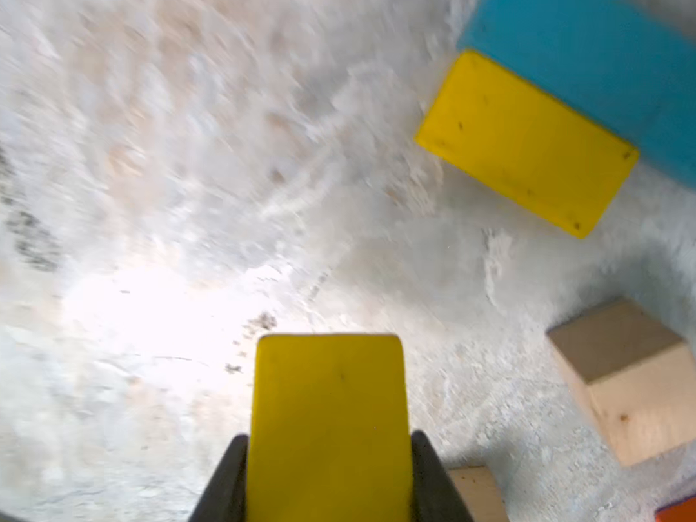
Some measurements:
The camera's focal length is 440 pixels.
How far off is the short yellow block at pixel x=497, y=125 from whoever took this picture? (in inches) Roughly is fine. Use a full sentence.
The short yellow block at pixel x=497, y=125 appears at a camera distance of 5 in.

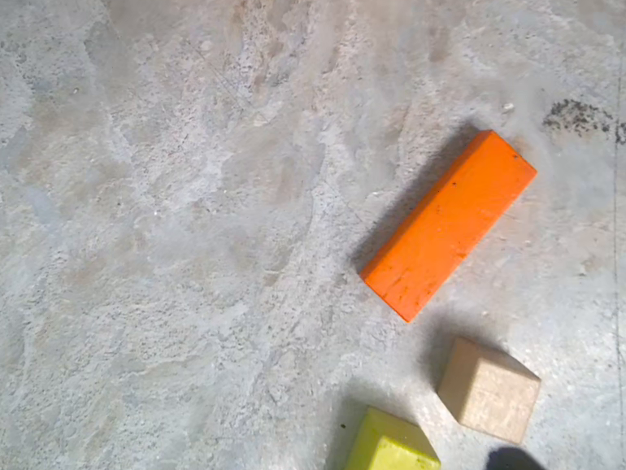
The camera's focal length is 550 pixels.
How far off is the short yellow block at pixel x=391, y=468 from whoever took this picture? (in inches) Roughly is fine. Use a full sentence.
The short yellow block at pixel x=391, y=468 appears at a camera distance of 9 in.

